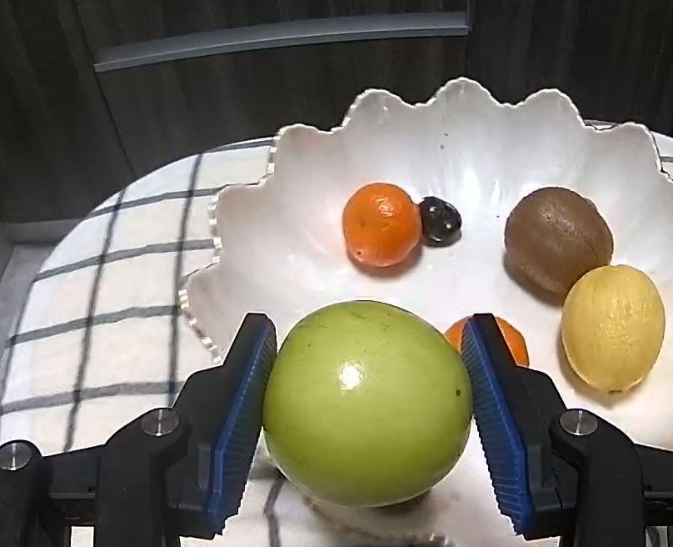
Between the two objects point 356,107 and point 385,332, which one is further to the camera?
point 356,107

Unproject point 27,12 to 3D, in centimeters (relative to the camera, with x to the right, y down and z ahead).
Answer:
(-49.8, -38.4, 62.0)

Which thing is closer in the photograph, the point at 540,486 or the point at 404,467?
the point at 540,486

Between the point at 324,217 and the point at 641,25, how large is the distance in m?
0.71

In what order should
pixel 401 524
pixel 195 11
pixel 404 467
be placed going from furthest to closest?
pixel 195 11 > pixel 401 524 > pixel 404 467

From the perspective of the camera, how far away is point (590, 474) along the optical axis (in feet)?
0.21

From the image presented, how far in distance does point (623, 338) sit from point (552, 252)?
0.211 ft

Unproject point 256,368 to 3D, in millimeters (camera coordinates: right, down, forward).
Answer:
(-16, 19, 101)

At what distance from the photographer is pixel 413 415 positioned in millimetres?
98

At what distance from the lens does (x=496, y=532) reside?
0.17 metres

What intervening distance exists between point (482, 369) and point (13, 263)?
1.20 m

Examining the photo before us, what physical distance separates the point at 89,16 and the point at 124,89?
5.46 inches

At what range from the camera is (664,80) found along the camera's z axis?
73.4 centimetres

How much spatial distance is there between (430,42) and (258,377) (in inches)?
28.05

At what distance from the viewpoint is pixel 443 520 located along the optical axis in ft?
0.61

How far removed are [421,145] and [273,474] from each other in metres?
0.23

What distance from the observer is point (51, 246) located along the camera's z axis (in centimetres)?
103.7

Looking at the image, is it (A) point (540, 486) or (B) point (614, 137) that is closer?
(A) point (540, 486)

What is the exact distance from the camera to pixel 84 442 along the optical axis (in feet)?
0.83

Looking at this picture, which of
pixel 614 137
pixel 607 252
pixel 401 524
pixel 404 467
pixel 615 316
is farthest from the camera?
pixel 614 137

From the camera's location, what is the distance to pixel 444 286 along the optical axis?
297 millimetres

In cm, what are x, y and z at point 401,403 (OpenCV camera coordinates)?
(1.2, 2.6, 9.8)

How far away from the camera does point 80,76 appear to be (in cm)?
72.2
